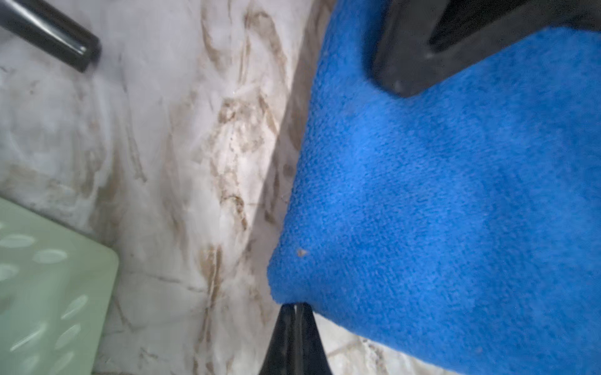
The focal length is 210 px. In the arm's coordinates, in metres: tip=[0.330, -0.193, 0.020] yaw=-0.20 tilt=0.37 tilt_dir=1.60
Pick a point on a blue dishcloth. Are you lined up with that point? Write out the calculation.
Blue dishcloth: pixel (443, 217)
Spot straight below the gripper: (298, 302)
Error right in the picture ≈ 0.055 m
Error up in the picture ≈ 0.043 m
Picture right, in the arm's axes = (cos(yaw), sin(yaw)) = (cos(-0.20), sin(-0.20)) = (0.980, -0.199)
Picture up, in the arm's axes = (-sin(yaw), cos(yaw)) = (0.199, 0.980)
Move = error right × picture right + error up × picture up = 0.055 × (0.980, -0.199) + 0.043 × (0.199, 0.980) = (0.062, 0.031) m
Goal = tip + move = (0.330, -0.193) + (0.062, 0.031) = (0.392, -0.162) m
Distance to move = √(0.062² + 0.031²) = 0.069 m
Lined up (within 0.02 m)? 0.069 ≥ 0.02, so no
